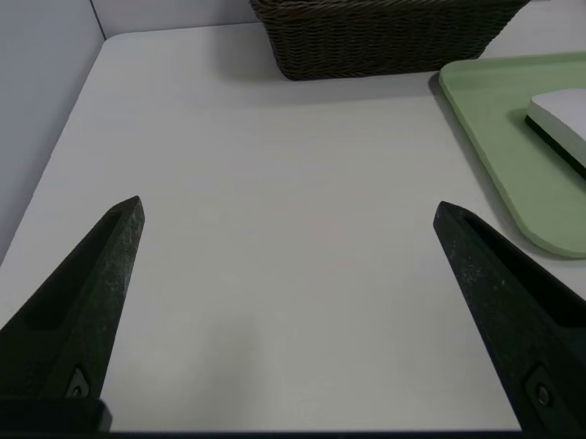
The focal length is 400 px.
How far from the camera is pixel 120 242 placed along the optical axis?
9.8 centimetres

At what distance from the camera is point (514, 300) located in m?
0.088

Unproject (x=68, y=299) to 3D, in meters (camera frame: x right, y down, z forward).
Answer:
(-0.046, 0.016, 0.076)

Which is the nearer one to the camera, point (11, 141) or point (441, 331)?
point (441, 331)

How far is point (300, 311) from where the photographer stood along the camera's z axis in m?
0.282

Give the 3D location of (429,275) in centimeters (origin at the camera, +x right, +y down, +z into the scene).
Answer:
(10.0, 4.2, 30.0)

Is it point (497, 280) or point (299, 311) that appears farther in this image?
point (299, 311)

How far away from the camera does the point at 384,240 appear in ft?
1.050

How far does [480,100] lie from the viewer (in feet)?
1.396

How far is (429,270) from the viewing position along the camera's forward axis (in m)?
0.303

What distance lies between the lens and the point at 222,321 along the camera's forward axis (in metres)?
0.276

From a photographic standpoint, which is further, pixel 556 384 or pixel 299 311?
pixel 299 311

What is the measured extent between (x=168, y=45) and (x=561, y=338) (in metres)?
0.559

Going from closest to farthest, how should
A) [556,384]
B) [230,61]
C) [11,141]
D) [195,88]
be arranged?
[556,384], [11,141], [195,88], [230,61]

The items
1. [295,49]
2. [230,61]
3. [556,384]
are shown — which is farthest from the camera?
[230,61]

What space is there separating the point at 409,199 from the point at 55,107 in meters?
0.388

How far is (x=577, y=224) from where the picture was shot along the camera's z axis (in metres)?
0.325

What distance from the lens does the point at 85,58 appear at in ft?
1.611

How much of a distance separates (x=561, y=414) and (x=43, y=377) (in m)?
0.092

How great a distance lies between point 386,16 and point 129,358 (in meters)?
0.384

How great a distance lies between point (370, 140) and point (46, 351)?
1.195 feet

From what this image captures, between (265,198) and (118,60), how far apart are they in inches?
12.60

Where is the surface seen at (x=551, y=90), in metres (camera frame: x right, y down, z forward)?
(0.268, -0.134, 0.433)
